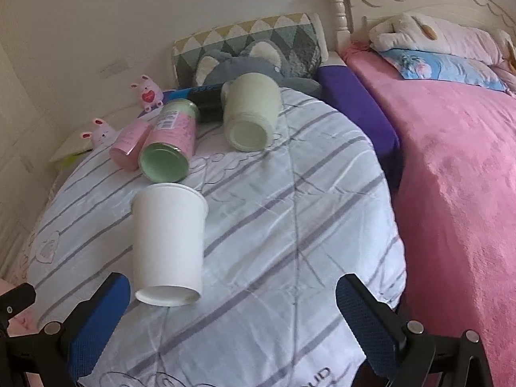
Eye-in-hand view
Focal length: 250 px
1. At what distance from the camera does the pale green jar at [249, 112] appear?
The depth is 28.0 cm.
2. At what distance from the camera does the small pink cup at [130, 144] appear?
The depth is 34.6 cm.
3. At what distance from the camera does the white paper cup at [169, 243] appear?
The depth is 17.8 cm.
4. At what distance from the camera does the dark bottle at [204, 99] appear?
The depth is 36.8 cm.
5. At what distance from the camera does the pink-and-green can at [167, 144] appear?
The depth is 28.2 cm.
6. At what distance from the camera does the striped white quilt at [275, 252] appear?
The depth is 20.6 cm.
